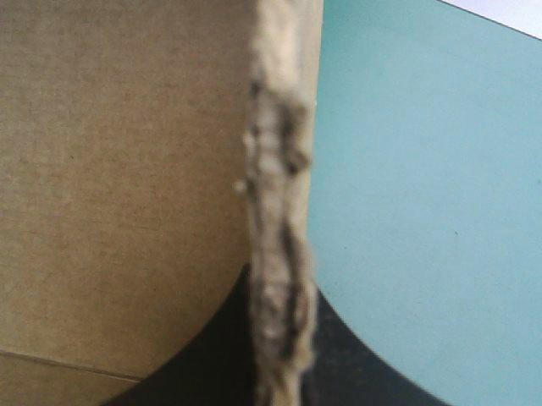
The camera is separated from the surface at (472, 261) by 33.9 centimeters.
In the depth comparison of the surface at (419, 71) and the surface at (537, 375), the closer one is the surface at (537, 375).
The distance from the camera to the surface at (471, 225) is 34.7 centimeters.
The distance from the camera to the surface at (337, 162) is 36.2 centimeters.
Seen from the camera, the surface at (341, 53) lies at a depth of 39.2 centimeters.
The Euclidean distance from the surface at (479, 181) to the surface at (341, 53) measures 16.6 centimeters.
